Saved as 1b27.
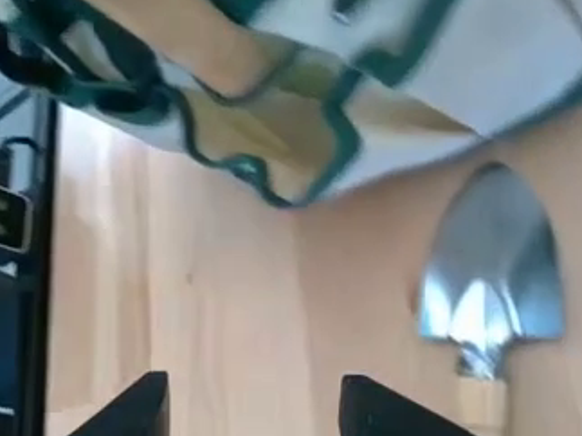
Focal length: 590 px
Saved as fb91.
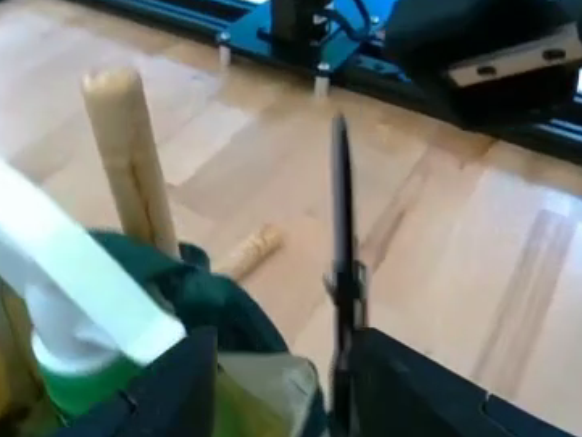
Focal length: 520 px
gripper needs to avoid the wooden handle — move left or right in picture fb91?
right

